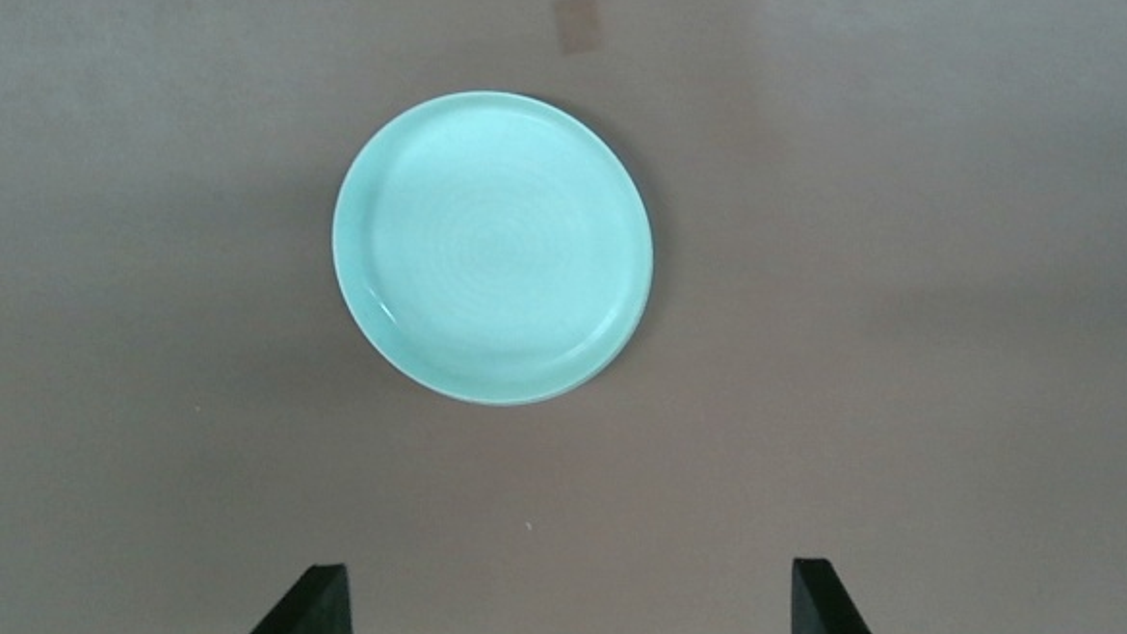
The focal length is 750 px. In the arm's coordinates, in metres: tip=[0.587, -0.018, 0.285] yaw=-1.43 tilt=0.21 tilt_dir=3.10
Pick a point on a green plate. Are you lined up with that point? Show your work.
Green plate: at (492, 247)
Spot straight below the gripper: (622, 258)
Offset right in the image ≈ -0.077 m
Offset up in the image ≈ 0.006 m
Image right, in the arm's axes = (cos(yaw), sin(yaw)) = (cos(-1.43), sin(-1.43)) = (0.140, -0.990)
Image up, in the arm's axes = (-sin(yaw), cos(yaw)) = (0.990, 0.140)
Move = offset right × image right + offset up × image up = -0.077 × (0.140, -0.990) + 0.006 × (0.990, 0.140) = (-0.005, 0.077) m
Goal = tip + move = (0.587, -0.018) + (-0.005, 0.077) = (0.582, 0.059) m
Distance to move = √((-0.005)² + 0.077²) = 0.077 m
Lined up (within 0.02 m)? 0.077 ≥ 0.02, so no
